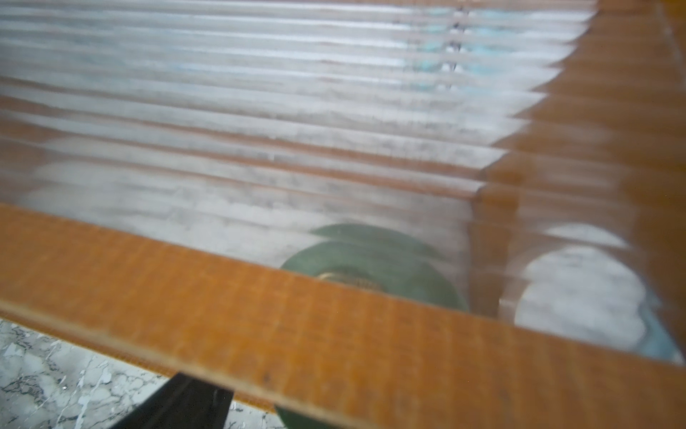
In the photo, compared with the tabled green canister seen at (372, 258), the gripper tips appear lower.
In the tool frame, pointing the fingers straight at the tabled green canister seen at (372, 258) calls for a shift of 1.8 centimeters to the right and 3.3 centimeters down.
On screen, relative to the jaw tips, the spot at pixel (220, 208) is higher.
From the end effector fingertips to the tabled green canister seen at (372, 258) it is 10.8 centimeters.
